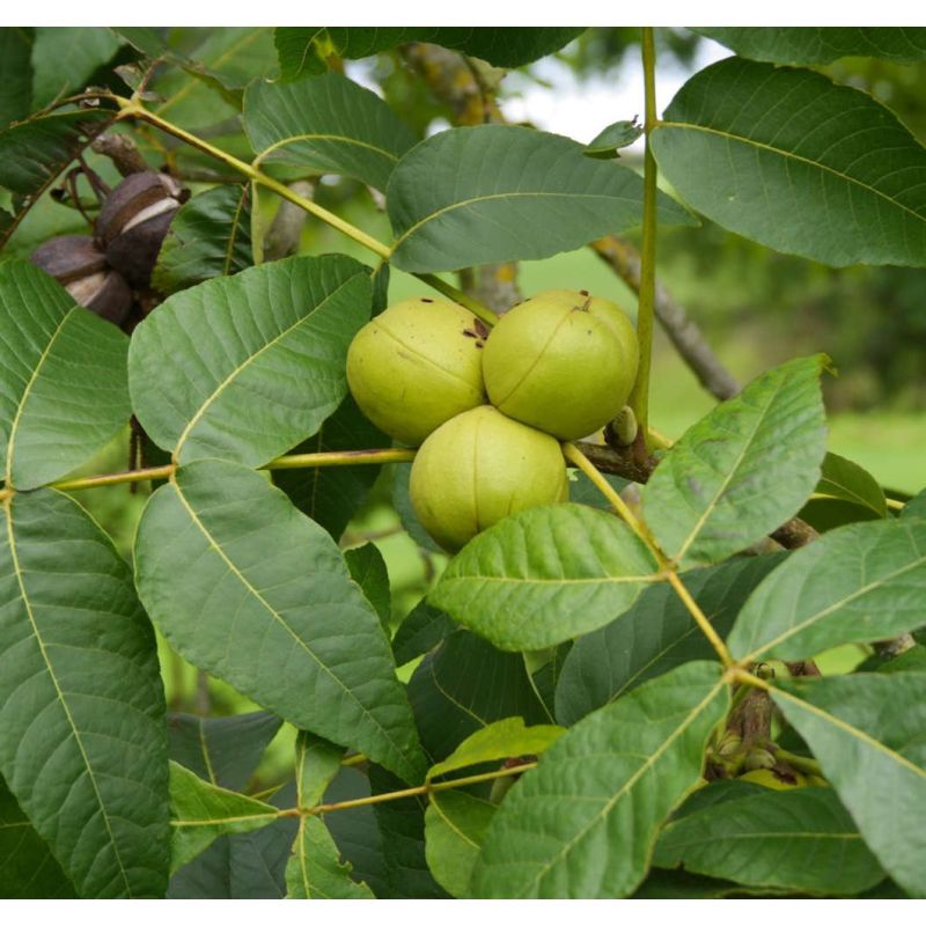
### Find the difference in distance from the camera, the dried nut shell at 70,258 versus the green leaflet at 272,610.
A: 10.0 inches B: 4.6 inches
B: 4.6 inches

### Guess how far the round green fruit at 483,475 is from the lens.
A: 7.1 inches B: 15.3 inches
B: 15.3 inches

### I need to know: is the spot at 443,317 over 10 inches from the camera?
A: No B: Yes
B: Yes

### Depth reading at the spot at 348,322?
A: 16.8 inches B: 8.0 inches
A: 16.8 inches

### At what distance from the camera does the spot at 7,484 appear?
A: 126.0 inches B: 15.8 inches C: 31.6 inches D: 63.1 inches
B: 15.8 inches

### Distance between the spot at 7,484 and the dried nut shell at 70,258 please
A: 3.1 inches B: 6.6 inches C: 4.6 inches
C: 4.6 inches

